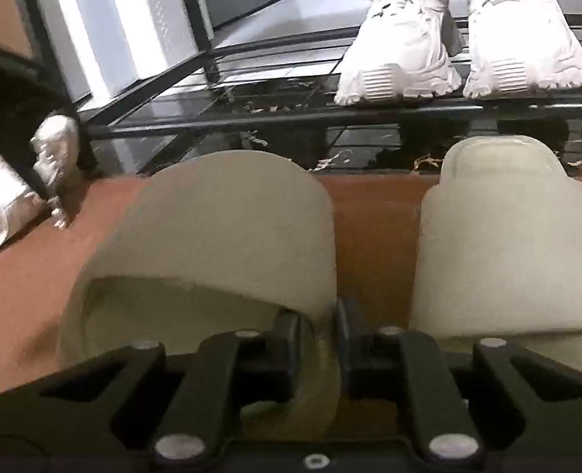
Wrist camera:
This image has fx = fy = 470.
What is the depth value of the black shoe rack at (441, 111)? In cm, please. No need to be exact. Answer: 31 cm
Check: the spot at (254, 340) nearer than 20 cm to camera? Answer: yes
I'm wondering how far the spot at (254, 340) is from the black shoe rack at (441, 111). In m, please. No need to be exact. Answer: 0.26 m
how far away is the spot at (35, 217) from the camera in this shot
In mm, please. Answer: 461 mm
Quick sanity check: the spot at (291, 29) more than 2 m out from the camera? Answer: no
